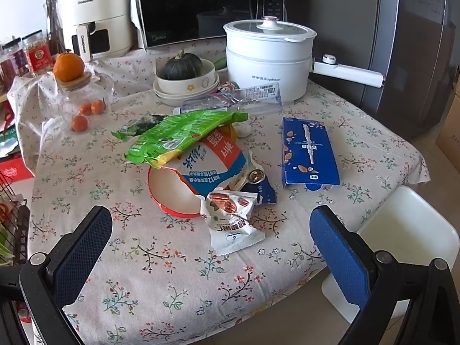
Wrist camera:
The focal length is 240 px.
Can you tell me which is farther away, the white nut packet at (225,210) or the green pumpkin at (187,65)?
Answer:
green pumpkin
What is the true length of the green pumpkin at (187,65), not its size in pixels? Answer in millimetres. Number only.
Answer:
108
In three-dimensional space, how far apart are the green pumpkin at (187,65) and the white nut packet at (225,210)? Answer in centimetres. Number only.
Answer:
37.6
